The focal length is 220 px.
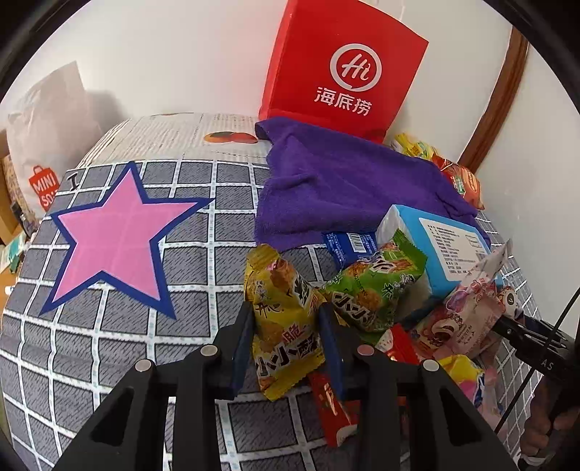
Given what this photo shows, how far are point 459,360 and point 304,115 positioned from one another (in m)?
0.361

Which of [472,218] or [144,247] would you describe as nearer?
[144,247]

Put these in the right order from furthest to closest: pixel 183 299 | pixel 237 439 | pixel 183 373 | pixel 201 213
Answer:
1. pixel 201 213
2. pixel 183 299
3. pixel 237 439
4. pixel 183 373

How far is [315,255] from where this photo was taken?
0.192 metres

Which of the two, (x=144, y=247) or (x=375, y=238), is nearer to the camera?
(x=144, y=247)

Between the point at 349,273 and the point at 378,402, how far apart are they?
0.310ft

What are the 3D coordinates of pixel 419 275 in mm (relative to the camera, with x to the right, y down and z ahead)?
(81, 15, 118)

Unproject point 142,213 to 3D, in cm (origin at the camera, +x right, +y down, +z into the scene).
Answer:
(-13.3, -3.5, 17.4)

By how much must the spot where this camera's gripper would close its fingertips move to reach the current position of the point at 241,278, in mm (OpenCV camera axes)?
(-32, -15, 30)

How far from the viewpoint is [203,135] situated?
11.49 inches

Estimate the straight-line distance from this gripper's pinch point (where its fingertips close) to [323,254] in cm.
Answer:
7.9

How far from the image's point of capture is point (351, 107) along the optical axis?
29.5 centimetres

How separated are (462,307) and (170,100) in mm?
519

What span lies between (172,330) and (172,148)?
9.64 inches

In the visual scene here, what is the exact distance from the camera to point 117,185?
183 mm

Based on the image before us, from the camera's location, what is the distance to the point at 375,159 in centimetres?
34.2

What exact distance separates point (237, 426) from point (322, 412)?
5.1cm

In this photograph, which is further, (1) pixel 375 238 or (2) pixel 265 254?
(1) pixel 375 238

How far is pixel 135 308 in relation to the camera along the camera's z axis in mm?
124

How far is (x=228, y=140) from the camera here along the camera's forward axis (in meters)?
0.295

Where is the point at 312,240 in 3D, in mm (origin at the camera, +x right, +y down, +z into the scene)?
(23, -10, 195)

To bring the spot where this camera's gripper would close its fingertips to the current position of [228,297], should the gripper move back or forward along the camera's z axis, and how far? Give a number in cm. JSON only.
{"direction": "forward", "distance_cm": 1.9}

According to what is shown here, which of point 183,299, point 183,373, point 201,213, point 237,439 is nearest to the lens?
point 183,373

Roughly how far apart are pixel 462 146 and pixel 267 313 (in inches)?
32.77

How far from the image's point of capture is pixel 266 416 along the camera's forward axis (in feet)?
0.348

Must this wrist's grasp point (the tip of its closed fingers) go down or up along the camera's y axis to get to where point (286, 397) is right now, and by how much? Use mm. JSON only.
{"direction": "down", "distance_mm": 55}

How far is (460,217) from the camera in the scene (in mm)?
304
